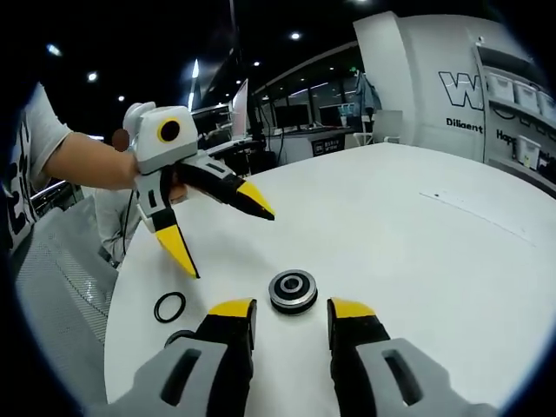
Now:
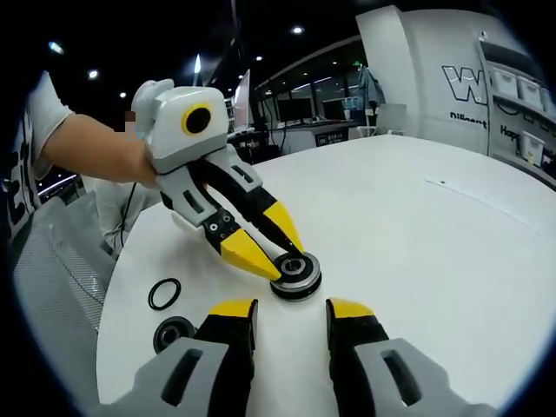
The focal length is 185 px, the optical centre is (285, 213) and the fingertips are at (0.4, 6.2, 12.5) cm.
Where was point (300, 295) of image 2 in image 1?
[297, 311]
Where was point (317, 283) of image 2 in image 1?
[313, 299]
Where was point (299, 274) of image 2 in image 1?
[297, 291]
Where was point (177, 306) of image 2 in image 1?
[183, 319]
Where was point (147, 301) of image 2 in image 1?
[152, 313]
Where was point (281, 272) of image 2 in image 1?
[280, 290]
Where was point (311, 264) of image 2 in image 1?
[308, 282]
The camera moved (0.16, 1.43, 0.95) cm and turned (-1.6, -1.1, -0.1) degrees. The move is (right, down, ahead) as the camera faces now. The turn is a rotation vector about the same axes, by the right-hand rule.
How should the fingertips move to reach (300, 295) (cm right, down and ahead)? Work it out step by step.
In image 1: (297, 311)
Lens distortion: too large to triangulate
Estimated depth ≈ 12.7 cm
Right of the camera ≈ 1.1 cm
Down from the camera ≈ 6.1 cm
From the fingertips = (right, down, depth) - fingertips = (1.1, 6.1, 12.7) - (0.4, 6.2, 12.5) = (0.7, -0.1, 0.2) cm
Is that point where the fingertips would close? yes
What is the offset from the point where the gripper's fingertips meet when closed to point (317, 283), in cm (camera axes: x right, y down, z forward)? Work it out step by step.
In image 1: (313, 299)
Lens distortion: too large to triangulate
Estimated depth ≈ 13.1 cm
Right of the camera ≈ 2.4 cm
Down from the camera ≈ 5.3 cm
From the fingertips = (right, down, depth) - fingertips = (2.4, 5.3, 13.1) - (0.4, 6.2, 12.5) = (2.0, -0.9, 0.6) cm
Is that point where the fingertips would close? maybe
